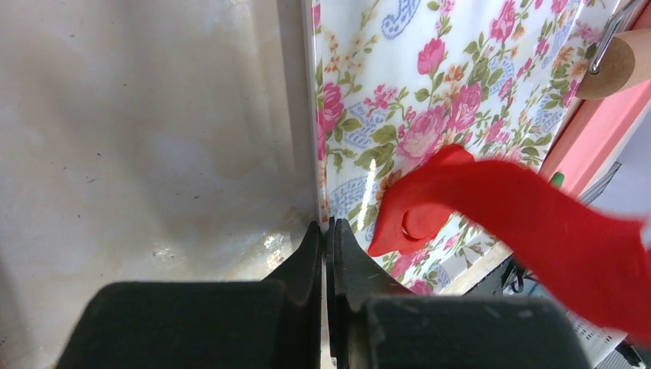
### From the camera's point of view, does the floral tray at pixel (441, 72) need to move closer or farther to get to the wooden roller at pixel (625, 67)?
farther

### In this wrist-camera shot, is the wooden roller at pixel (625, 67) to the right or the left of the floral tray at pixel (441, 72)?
right

